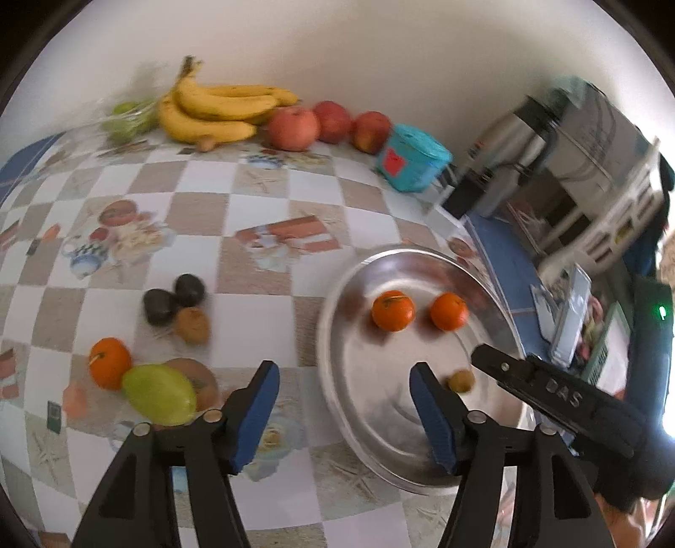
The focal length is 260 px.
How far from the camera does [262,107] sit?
276 millimetres

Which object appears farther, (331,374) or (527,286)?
(527,286)

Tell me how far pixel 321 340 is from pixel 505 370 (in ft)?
0.42

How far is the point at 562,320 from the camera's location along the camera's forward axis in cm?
29.5

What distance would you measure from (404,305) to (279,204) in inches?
6.67

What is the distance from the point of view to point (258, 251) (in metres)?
0.23

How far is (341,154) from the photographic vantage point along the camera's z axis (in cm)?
36.6

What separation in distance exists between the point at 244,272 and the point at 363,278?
0.10 meters

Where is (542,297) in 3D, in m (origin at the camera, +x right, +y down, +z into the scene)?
(0.377, 0.001, 0.381)

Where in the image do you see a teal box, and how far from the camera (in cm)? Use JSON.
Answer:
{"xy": [411, 158], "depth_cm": 31.4}

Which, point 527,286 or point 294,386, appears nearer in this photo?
point 294,386

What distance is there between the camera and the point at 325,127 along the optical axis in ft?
1.12

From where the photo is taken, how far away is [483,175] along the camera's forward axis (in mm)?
273

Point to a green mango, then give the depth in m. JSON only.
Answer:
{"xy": [160, 394], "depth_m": 0.118}

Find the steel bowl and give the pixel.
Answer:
[338,363]

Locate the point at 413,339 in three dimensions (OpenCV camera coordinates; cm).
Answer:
(6.8, 4.1, 23.8)

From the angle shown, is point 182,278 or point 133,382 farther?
point 182,278

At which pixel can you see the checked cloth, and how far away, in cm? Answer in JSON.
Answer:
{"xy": [262, 304], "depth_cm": 20.4}

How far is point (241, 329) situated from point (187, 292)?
0.05m

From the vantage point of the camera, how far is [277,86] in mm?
331

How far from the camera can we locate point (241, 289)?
0.668 ft
